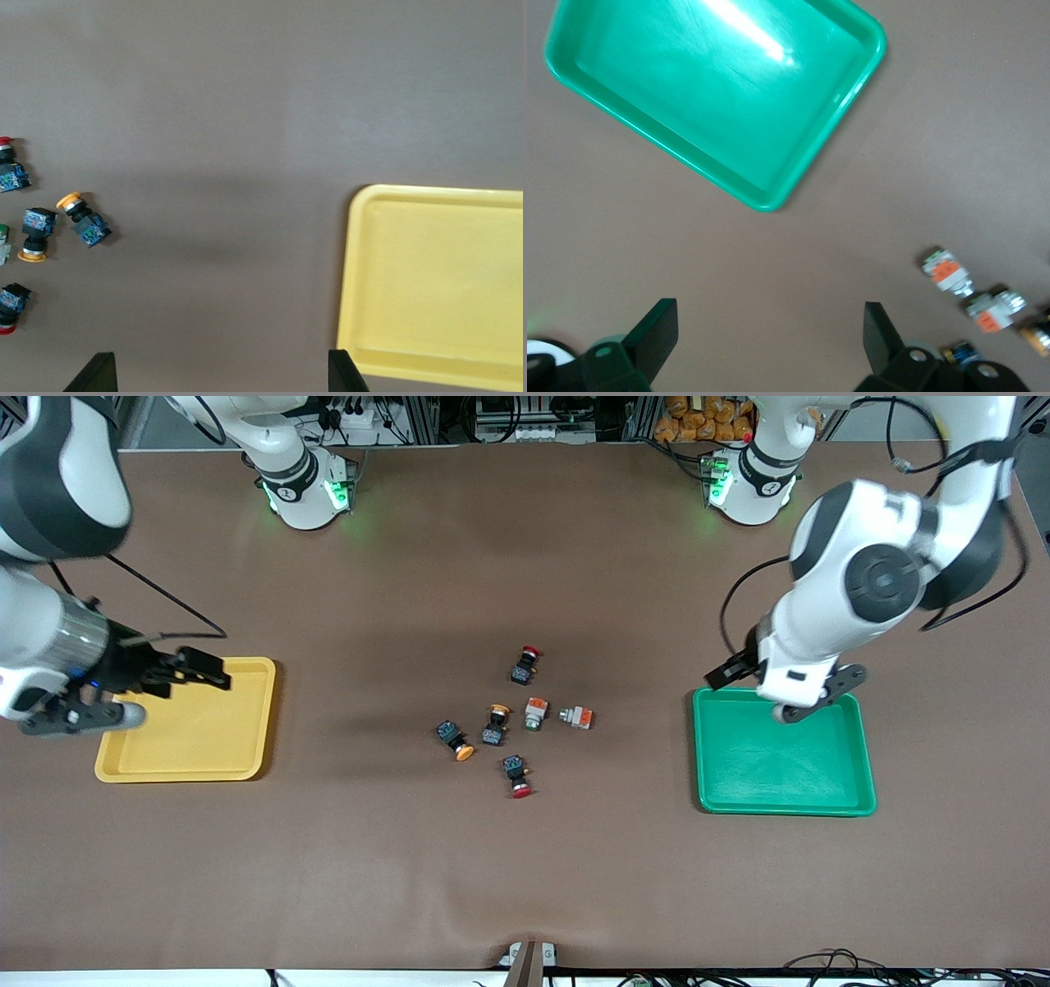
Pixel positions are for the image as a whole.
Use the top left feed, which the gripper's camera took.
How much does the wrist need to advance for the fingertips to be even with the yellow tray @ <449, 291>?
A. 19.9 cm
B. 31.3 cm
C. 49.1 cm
B.
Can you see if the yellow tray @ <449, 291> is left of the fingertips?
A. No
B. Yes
A.
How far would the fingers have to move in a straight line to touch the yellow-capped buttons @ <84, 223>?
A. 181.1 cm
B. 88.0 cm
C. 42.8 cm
C.
